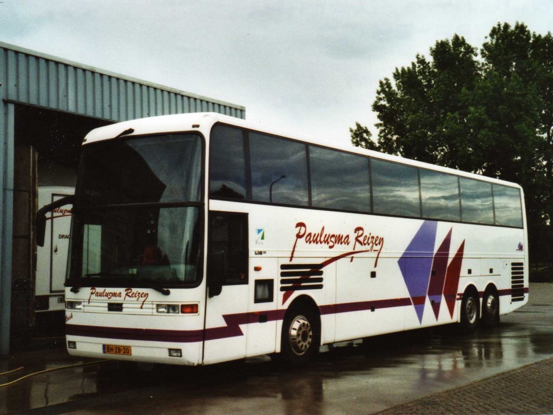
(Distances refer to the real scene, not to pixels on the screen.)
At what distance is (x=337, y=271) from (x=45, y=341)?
6.53m

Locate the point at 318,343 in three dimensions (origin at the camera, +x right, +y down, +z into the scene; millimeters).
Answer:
(692, 2246, 10724)

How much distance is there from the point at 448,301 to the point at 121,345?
27.8 ft

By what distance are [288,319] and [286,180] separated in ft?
7.13

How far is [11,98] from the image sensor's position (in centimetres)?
1202

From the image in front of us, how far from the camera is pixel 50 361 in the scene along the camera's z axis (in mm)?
11434

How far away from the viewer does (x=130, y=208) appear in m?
8.80

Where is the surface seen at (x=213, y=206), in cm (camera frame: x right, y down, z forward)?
(-84, -1, 868)

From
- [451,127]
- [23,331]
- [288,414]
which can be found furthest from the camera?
[451,127]

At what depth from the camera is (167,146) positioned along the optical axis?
887cm

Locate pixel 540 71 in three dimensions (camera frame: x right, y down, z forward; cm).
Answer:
(1604, -827, 3972)

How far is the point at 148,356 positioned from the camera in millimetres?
8364

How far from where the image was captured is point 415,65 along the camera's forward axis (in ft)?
141

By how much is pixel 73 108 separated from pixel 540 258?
40.4 meters

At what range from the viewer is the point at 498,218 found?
1698 cm

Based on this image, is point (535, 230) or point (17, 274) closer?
point (17, 274)

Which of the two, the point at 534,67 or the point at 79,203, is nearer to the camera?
the point at 79,203

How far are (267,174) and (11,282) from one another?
5.64m

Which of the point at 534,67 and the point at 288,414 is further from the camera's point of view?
the point at 534,67

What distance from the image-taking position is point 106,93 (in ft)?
46.7

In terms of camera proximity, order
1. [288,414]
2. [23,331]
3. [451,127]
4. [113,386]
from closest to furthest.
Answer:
[288,414] → [113,386] → [23,331] → [451,127]

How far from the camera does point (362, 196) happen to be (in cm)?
1209

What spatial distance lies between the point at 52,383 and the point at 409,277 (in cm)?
722
